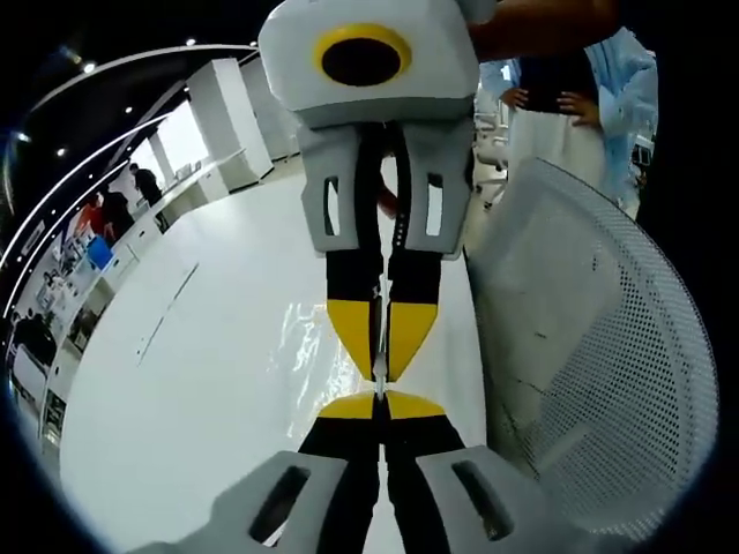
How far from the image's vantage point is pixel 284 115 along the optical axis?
3705 millimetres

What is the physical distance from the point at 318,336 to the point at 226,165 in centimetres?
427.6

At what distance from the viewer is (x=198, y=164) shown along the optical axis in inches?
133.75

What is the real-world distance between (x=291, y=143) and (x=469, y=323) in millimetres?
5033

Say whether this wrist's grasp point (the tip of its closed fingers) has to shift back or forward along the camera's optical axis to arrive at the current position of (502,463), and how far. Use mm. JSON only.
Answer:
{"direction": "back", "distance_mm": 80}

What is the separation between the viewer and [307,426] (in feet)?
0.659

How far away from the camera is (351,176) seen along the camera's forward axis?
0.101 metres

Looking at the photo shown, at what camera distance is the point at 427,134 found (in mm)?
86

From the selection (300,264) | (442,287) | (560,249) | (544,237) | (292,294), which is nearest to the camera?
(560,249)

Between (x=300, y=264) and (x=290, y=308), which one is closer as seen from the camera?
(x=290, y=308)

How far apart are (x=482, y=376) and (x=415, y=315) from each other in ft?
0.470

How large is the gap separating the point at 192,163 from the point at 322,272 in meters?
5.216

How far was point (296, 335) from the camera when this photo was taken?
286 millimetres

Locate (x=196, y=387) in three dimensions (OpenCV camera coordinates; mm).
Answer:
(-246, 150, 246)

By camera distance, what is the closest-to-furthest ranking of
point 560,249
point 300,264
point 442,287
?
point 560,249 < point 442,287 < point 300,264

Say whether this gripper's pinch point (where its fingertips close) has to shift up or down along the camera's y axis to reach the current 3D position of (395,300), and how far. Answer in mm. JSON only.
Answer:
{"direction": "up", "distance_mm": 40}

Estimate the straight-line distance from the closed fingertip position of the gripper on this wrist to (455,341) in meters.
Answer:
0.145

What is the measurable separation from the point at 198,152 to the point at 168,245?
4.620m

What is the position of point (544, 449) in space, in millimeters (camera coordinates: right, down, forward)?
(138, 140, 126)

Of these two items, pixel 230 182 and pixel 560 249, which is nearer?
pixel 560 249

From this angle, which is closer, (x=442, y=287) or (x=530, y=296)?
(x=530, y=296)

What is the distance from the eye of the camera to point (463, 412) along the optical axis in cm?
18.5

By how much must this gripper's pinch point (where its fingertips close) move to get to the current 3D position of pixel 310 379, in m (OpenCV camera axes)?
(-0.068, 0.058, 0.116)

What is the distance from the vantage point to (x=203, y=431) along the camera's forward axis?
0.649 feet

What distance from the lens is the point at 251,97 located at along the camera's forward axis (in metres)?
3.336

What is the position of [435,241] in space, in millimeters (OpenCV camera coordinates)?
(27, -16, 105)

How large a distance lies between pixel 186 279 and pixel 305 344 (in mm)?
410
